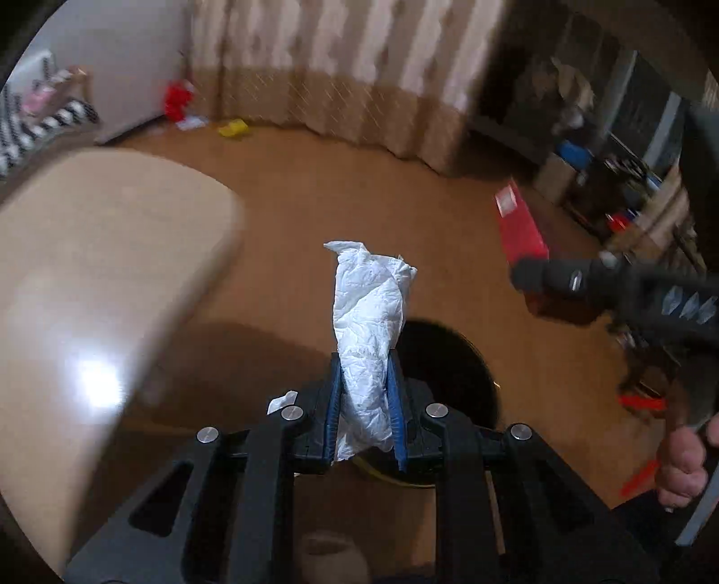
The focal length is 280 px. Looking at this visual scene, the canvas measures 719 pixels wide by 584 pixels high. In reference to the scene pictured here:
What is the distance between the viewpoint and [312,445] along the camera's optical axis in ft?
0.216

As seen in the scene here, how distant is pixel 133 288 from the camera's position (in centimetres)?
12.3

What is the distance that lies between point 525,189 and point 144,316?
7.767 ft

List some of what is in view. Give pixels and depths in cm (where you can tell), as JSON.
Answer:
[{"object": "red box", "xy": [521, 230], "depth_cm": 14.2}, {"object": "wooden table", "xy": [90, 279]}, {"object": "crumpled white tissue", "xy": [370, 314], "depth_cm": 12.9}, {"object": "round black trash bin", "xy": [454, 372], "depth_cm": 42.9}]

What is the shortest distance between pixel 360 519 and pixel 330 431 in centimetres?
51.4

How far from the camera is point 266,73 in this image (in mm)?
1276

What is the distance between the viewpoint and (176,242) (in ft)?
0.502

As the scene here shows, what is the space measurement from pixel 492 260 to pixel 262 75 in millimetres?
1737

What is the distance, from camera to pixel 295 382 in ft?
1.846

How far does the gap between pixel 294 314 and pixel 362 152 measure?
3.869ft

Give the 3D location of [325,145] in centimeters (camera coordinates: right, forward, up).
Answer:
(-20.2, 142.7, 83.5)

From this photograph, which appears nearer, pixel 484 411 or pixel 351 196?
pixel 484 411

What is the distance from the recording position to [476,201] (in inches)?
53.86

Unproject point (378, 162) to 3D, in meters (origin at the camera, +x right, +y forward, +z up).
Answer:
(0.098, 1.402, 0.706)

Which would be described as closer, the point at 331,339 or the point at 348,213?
the point at 331,339

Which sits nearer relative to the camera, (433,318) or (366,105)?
(433,318)

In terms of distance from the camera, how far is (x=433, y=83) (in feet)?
3.782

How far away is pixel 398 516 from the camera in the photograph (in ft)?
1.349
